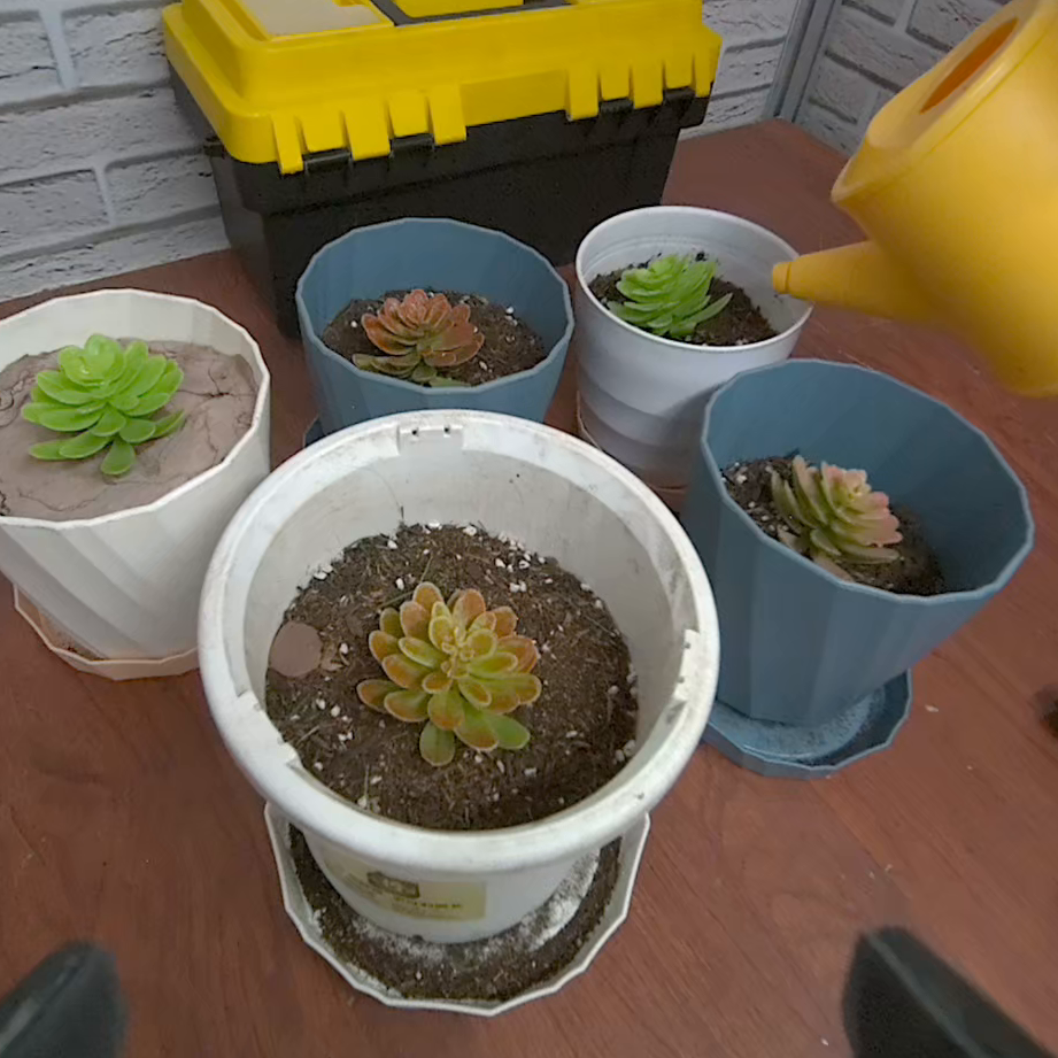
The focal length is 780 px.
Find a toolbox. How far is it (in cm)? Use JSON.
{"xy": [479, 82], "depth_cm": 48.2}
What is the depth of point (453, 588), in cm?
30.5
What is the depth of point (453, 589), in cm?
30.4
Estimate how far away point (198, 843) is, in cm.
33.5
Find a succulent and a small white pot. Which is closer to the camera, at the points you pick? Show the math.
Succulent: at (456, 661), depth ≈ 26.8 cm
Small white pot: at (105, 574), depth ≈ 30.5 cm
Depths: 26.8 < 30.5
Closer to the camera: succulent
